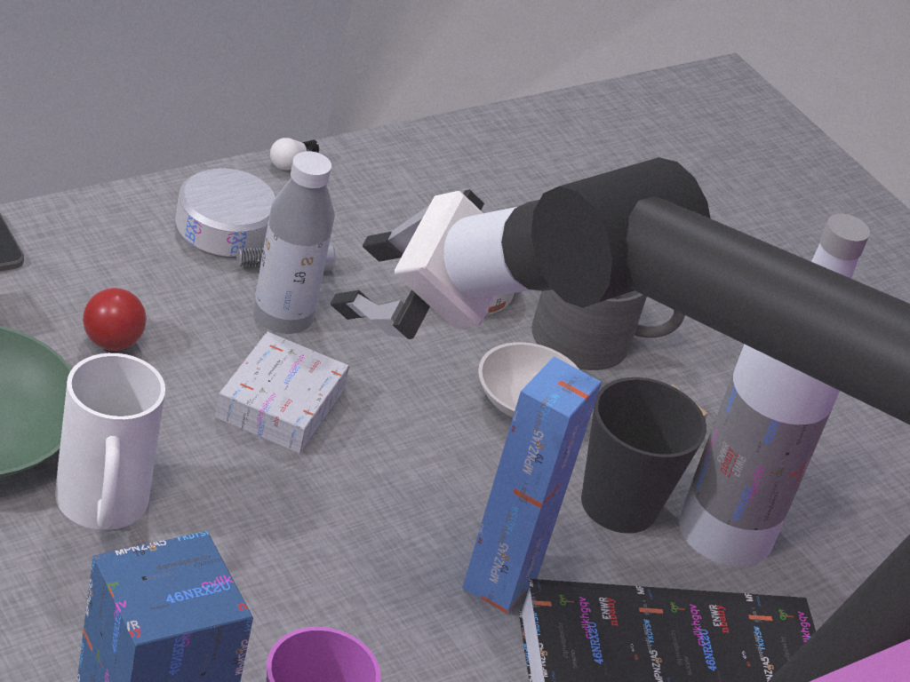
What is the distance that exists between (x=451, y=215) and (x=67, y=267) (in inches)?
22.60

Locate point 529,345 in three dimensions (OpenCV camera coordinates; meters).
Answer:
(0.060, 0.004, 1.712)

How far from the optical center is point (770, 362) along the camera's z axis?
1486 millimetres

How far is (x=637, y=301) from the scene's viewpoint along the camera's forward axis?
1.710m

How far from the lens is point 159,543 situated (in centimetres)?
123.2

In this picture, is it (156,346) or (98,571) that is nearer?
(98,571)

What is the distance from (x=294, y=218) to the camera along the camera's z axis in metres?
1.631

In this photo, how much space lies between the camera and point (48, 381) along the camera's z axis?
1.578 meters

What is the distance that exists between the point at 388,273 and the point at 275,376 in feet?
0.668

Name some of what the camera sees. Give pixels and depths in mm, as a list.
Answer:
- mug (108,445): 1433 mm
- box (530,482): 1440 mm

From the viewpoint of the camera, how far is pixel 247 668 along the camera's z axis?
1.433m

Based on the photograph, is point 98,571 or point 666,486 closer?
point 98,571

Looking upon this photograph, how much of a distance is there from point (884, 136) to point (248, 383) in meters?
2.353

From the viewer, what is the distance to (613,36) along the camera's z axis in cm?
381.0

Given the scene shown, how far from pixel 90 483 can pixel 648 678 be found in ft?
1.350

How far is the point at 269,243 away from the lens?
1.658 metres

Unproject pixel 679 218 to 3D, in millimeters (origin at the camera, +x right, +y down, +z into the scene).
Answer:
(116, -63, 1083)

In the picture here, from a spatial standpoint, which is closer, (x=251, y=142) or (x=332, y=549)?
(x=332, y=549)
